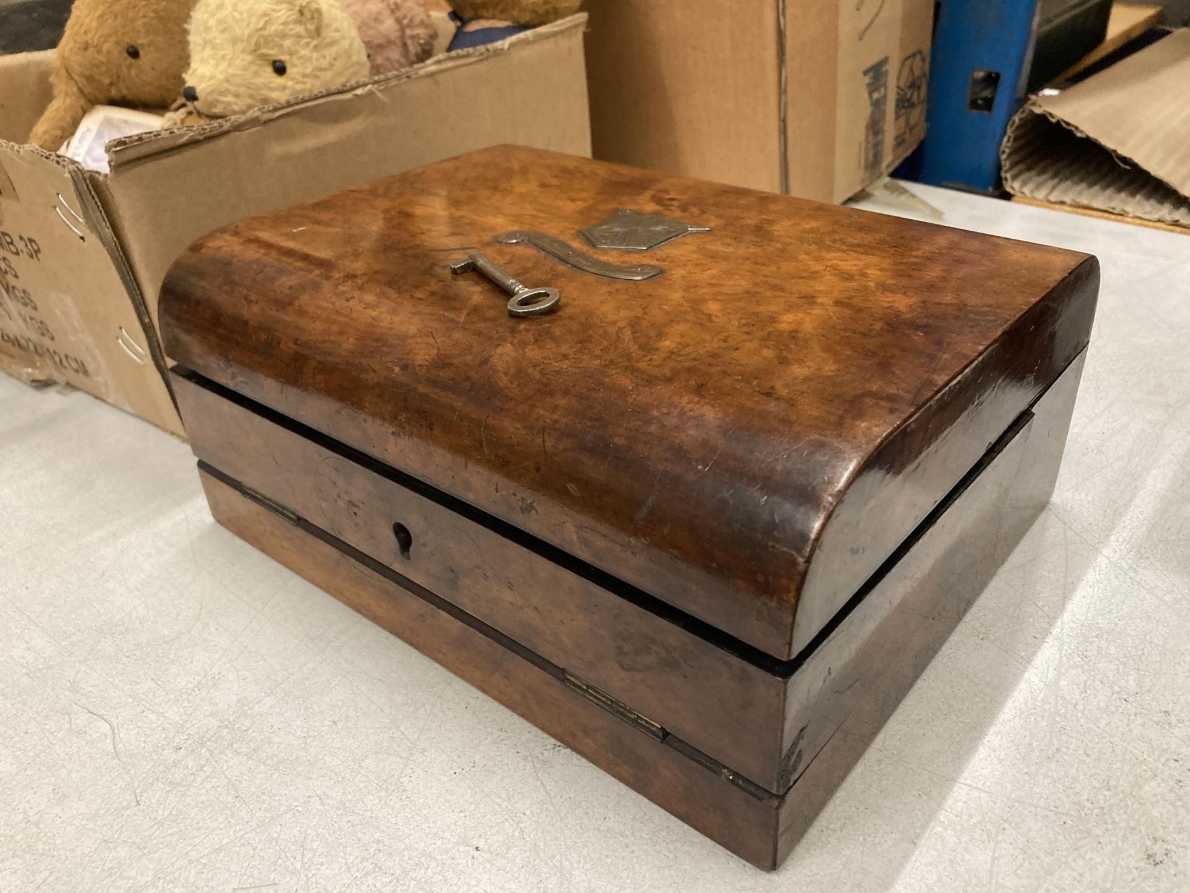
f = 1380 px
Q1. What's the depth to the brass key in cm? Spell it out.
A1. fifty centimetres

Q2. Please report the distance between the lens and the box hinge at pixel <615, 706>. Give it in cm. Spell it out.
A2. forty-six centimetres

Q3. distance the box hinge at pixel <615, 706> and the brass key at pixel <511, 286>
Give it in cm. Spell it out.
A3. fifteen centimetres

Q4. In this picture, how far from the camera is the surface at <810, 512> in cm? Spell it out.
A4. thirty-nine centimetres

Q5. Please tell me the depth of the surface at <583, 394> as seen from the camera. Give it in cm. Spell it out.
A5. forty-four centimetres

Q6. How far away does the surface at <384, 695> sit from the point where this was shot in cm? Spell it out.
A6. fifty-two centimetres

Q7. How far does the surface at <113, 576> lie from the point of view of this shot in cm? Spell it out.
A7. sixty centimetres

